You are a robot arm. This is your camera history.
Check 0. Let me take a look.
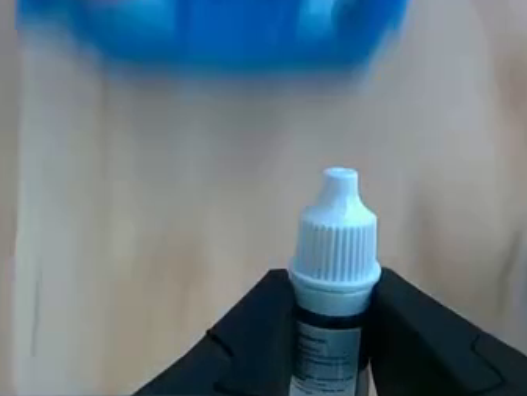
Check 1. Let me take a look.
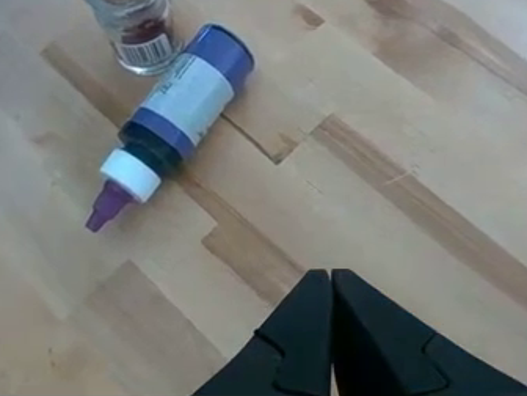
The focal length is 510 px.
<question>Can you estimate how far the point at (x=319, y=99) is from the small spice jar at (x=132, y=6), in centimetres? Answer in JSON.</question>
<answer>{"answer_cm": 10.7}</answer>
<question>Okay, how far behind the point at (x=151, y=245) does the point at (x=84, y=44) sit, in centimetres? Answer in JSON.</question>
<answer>{"answer_cm": 4.9}</answer>
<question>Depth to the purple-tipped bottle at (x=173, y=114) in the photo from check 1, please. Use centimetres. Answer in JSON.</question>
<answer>{"answer_cm": 25.2}</answer>
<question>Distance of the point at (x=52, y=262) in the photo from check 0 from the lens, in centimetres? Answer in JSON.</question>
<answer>{"answer_cm": 23.4}</answer>
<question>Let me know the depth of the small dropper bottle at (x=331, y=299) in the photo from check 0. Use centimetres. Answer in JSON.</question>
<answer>{"answer_cm": 9.0}</answer>
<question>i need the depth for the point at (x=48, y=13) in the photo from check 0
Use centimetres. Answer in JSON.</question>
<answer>{"answer_cm": 20.6}</answer>
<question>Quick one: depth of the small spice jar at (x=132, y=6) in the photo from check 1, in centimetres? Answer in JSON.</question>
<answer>{"answer_cm": 25.5}</answer>
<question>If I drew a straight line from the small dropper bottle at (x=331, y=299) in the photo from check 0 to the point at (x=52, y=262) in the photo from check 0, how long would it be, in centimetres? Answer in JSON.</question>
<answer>{"answer_cm": 18.0}</answer>
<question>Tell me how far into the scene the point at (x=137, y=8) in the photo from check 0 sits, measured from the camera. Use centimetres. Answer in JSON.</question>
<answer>{"answer_cm": 20.2}</answer>
